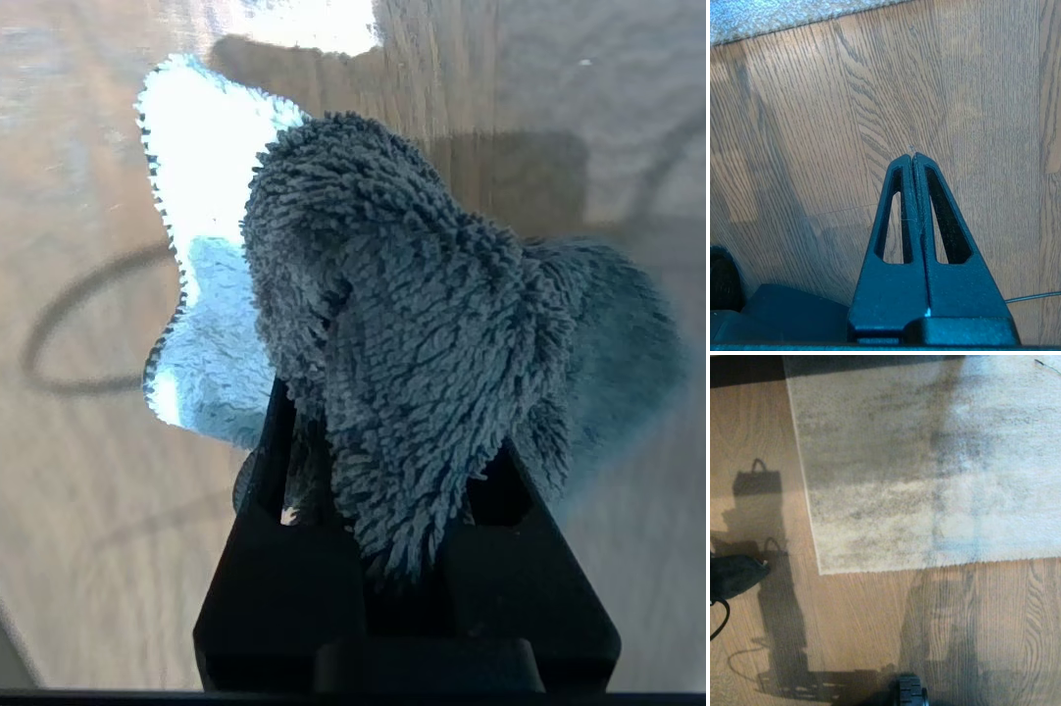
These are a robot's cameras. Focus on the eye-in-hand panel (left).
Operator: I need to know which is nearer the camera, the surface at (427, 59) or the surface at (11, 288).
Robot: The surface at (427, 59).
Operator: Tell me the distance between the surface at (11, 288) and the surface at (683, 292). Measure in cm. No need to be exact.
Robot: Approximately 22 centimeters.
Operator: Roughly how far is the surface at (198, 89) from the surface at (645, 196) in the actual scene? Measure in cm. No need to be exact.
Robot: Approximately 13 centimeters.
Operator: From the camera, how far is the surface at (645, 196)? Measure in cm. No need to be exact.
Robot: Approximately 18 centimeters.
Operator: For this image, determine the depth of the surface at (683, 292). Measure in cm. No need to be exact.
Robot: Approximately 20 centimeters.
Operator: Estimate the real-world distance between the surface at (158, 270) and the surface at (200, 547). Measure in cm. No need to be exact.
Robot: Approximately 13 centimeters.
